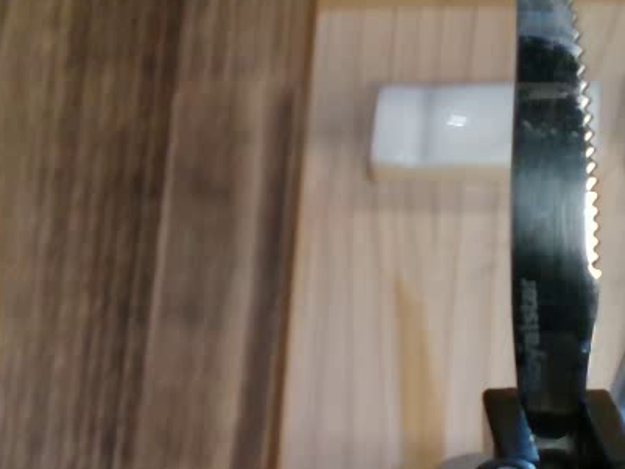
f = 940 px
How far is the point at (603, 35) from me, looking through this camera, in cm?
Around 44.8 cm.
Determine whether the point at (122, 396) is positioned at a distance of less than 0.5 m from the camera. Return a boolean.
True
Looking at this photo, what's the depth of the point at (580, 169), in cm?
Around 16.2 cm.
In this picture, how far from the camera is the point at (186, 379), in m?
Around 0.345 m.
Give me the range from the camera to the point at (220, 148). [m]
Around 0.362 m.
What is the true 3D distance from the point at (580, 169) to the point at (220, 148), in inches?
Around 8.6 in.
